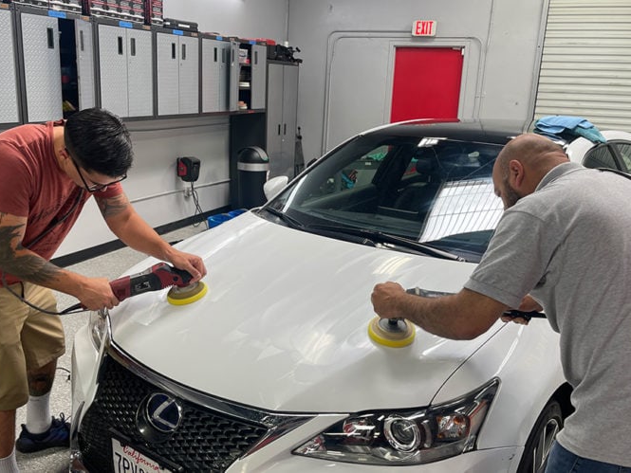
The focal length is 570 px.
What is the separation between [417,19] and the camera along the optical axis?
7629mm

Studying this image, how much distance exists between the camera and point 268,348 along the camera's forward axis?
1.63m

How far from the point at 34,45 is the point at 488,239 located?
3.49 m

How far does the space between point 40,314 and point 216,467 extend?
3.72 ft

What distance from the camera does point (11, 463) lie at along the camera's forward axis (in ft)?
6.76

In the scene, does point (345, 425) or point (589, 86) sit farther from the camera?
point (589, 86)

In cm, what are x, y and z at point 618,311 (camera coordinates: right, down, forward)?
(62, 15, 118)

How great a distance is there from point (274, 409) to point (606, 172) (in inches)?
38.8

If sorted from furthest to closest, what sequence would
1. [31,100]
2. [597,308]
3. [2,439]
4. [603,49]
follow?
[603,49]
[31,100]
[2,439]
[597,308]

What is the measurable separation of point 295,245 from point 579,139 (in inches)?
57.1

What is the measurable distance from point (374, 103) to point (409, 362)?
274 inches

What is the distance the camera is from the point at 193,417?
59.9 inches

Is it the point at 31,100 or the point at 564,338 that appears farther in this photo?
the point at 31,100

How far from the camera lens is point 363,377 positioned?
151 cm

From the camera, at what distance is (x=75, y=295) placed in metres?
1.78

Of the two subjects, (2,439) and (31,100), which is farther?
(31,100)

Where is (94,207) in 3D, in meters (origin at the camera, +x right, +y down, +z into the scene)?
(-2.04, -0.27, 5.21)

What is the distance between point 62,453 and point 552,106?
680cm

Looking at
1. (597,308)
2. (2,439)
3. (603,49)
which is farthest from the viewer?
(603,49)

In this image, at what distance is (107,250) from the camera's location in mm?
5404

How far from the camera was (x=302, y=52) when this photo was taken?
331 inches

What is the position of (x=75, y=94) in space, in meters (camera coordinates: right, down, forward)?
(-1.96, -1.16, 4.61)

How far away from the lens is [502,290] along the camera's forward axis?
4.15 ft
